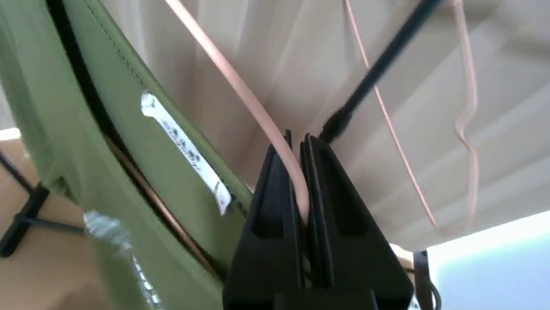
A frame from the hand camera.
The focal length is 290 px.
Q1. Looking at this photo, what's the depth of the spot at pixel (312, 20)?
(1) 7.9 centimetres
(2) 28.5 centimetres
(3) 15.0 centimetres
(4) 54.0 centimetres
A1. 4

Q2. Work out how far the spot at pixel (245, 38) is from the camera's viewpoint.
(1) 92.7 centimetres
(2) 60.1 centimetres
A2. 2

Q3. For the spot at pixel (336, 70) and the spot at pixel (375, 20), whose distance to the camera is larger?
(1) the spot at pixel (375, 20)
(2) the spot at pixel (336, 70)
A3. 2

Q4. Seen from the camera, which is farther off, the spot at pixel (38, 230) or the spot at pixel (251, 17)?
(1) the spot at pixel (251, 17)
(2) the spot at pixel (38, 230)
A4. 2

